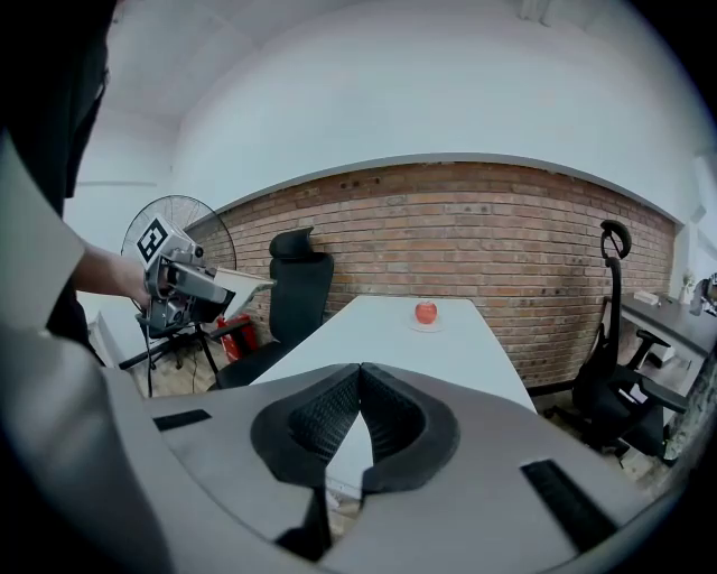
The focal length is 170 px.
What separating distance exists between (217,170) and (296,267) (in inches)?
45.19

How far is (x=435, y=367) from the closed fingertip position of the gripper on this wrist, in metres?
0.37

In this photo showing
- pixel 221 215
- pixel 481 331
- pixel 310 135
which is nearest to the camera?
pixel 481 331

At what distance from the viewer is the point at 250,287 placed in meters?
0.20

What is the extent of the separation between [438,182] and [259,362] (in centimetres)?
138.7

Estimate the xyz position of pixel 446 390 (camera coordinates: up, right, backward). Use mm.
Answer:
(-48, 39, -64)

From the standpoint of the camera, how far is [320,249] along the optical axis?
3.384 feet

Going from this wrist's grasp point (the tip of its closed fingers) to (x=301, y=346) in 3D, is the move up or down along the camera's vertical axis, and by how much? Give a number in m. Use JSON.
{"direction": "down", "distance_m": 0.150}

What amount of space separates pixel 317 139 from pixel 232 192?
772 mm

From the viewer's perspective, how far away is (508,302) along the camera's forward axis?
2.500ft

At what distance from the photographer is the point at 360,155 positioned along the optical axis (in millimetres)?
703

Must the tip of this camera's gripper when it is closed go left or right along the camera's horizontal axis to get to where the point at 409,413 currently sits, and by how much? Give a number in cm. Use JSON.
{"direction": "right", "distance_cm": 2.7}

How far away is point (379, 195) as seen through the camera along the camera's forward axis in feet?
2.81

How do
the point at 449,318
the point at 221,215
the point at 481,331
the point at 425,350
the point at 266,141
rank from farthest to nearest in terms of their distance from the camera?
the point at 221,215
the point at 266,141
the point at 449,318
the point at 481,331
the point at 425,350

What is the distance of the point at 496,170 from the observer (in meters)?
0.63

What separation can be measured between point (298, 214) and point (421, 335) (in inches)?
39.48

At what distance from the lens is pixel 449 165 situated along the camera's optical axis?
707mm

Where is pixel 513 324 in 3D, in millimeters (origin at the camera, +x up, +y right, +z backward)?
(-241, 893, -771)

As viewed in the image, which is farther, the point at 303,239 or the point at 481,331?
the point at 303,239

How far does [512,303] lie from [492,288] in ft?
0.53

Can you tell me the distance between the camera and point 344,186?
898mm

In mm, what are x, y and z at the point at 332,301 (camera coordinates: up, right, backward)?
(-116, -183, -1089)

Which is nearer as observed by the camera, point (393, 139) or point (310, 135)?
point (393, 139)

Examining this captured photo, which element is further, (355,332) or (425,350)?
(355,332)

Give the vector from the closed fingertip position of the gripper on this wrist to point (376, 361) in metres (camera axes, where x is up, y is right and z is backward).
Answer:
(-0.154, 0.051, -0.315)

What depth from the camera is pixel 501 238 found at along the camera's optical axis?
71.1cm

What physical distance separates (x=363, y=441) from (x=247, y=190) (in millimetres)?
1394
